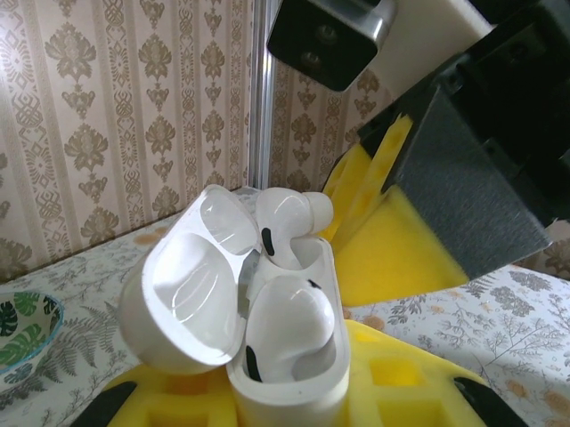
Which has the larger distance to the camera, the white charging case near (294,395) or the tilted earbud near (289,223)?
tilted earbud
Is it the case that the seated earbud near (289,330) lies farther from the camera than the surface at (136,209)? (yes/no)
no
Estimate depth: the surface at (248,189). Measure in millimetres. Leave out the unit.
880
